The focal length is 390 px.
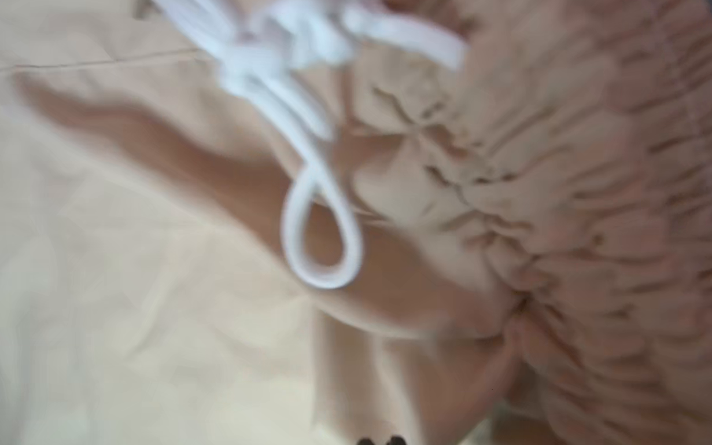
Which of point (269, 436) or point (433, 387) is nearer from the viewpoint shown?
point (433, 387)

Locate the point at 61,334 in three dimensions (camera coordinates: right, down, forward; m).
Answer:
(-0.153, 0.055, 0.212)

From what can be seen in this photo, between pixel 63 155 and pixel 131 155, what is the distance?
4.4 cm

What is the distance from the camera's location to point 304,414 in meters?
0.14

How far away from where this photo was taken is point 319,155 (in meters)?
0.10

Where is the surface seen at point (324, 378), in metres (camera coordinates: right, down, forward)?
(-0.010, 0.049, 0.129)

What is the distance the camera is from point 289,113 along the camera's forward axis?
0.335ft

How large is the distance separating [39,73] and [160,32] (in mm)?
70

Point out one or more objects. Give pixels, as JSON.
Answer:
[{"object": "gathered waistband", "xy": [638, 262]}, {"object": "drawstring", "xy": [307, 39]}]

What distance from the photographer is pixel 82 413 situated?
0.22m

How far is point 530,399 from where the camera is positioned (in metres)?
0.11

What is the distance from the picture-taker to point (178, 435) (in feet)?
0.60

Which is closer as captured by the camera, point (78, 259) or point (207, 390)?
point (207, 390)

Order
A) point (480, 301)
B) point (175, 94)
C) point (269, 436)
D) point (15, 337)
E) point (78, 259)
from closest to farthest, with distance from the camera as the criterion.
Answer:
point (480, 301) → point (175, 94) → point (269, 436) → point (78, 259) → point (15, 337)

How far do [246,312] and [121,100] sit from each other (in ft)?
0.27

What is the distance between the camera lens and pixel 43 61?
6.33 inches

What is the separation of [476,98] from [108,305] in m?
0.18

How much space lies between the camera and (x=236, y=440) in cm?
16.5
